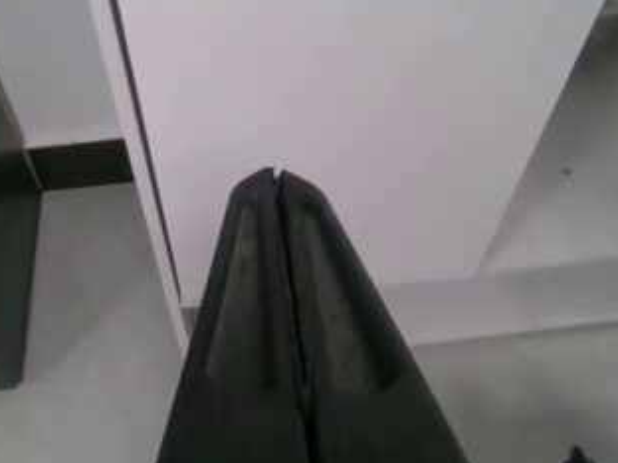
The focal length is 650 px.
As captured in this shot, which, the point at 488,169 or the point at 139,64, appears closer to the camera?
the point at 139,64

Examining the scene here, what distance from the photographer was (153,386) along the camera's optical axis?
674 millimetres

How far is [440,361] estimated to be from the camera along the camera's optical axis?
0.718 meters

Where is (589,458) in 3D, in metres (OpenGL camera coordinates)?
(0.269, -0.221, -0.670)

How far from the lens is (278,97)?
390 millimetres

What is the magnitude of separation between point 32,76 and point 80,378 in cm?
34.0

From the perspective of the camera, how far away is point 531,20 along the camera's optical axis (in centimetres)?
37.6

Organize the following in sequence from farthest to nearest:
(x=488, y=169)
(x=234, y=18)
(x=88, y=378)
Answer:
(x=88, y=378), (x=488, y=169), (x=234, y=18)

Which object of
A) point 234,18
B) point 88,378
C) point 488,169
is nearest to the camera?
point 234,18

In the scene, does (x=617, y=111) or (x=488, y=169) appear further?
(x=617, y=111)

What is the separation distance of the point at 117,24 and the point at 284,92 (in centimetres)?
10.5

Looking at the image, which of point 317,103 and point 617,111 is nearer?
point 317,103

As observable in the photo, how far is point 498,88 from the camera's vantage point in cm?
41.5

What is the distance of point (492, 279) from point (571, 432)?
16.9 centimetres

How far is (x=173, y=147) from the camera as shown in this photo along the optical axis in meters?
0.408

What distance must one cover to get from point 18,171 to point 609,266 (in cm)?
67.9

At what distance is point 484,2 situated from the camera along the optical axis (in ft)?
1.186

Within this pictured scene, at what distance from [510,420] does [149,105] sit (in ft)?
1.650

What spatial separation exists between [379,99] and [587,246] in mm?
314

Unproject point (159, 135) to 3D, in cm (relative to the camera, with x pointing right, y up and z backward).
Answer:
(-9.4, 6.0, -39.8)

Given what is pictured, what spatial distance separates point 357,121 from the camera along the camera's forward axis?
1.369 ft

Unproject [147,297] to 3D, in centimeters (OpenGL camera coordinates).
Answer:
(-18.9, -7.7, -73.8)

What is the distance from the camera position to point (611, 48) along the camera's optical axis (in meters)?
0.756
